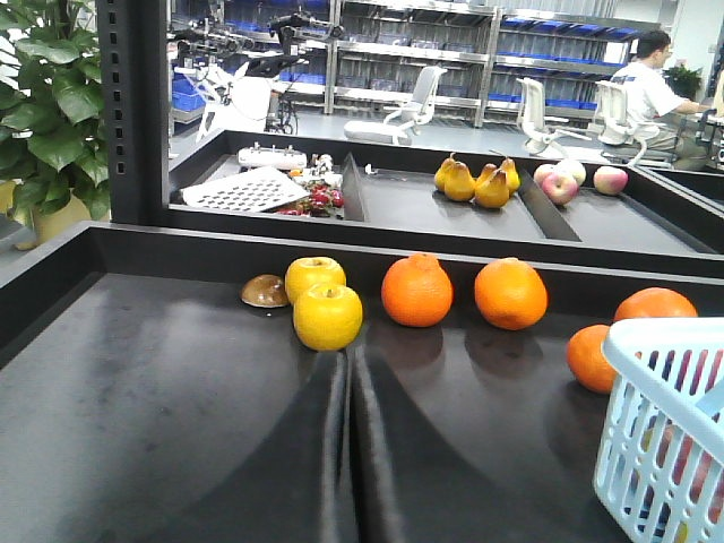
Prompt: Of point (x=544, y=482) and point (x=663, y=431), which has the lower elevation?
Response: point (x=544, y=482)

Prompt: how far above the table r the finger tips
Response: 28.6 cm

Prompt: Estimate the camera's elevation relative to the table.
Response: 35.8 cm

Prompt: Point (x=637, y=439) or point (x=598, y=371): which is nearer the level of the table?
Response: point (x=598, y=371)

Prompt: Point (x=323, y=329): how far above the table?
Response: 3.5 cm

